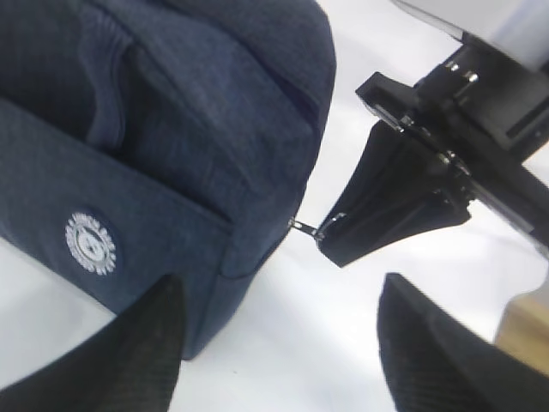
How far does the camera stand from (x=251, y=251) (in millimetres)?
198

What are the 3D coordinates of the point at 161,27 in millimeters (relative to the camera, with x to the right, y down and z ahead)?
(-41, -59, 153)

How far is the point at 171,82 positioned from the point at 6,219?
162 millimetres

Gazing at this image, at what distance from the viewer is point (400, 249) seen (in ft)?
1.25

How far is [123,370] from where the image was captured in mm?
76

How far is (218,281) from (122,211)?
58 mm

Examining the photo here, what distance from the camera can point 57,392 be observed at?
0.07 m

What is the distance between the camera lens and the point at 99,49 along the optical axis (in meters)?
0.16

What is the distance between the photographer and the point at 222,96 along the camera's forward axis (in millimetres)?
163

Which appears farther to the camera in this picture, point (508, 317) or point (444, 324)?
point (508, 317)

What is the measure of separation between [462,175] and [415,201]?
21mm

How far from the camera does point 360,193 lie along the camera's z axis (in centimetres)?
19.0

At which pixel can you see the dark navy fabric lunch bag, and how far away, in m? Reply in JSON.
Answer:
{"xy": [172, 129], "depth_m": 0.178}

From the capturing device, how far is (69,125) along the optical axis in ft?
0.66

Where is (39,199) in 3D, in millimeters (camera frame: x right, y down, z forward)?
(-125, 4, 226)

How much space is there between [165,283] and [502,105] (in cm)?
14.0

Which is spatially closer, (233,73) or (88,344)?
(88,344)

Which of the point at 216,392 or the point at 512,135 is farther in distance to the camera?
the point at 216,392
